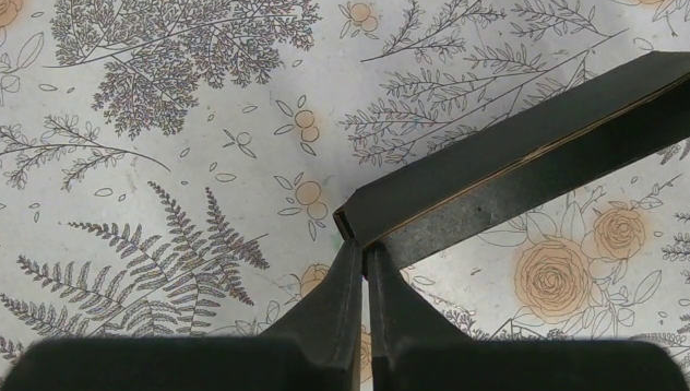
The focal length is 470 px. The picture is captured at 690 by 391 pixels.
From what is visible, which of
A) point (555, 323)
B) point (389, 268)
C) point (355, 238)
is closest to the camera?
point (389, 268)

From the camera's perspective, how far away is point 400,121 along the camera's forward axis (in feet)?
0.763

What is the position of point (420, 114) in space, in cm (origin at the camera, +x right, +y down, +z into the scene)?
(3.8, -4.1, 23.2)

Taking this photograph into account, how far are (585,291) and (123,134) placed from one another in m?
0.241

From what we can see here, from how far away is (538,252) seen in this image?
0.227 metres

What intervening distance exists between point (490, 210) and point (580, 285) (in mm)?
109

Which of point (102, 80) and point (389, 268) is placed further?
point (102, 80)

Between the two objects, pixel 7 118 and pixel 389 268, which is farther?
pixel 7 118

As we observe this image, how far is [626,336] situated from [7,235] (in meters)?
0.308

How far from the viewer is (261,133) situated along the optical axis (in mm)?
235

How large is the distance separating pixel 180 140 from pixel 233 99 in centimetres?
3.2

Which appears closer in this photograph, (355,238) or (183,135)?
(355,238)

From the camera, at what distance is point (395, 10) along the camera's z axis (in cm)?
23.5

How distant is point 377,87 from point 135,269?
0.147 meters

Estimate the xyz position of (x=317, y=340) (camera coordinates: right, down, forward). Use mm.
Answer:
(-4, 23, 76)

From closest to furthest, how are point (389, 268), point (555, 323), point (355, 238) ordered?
point (389, 268) → point (355, 238) → point (555, 323)

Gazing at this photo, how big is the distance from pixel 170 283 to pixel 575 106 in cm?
19.4

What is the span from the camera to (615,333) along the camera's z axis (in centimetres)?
22.4

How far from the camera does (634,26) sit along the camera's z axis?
23.1 centimetres

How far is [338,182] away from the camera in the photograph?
0.232 metres

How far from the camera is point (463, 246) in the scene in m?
0.229

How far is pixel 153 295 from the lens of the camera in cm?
23.3

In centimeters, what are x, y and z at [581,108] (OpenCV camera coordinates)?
(7.5, -2.7, 14.3)
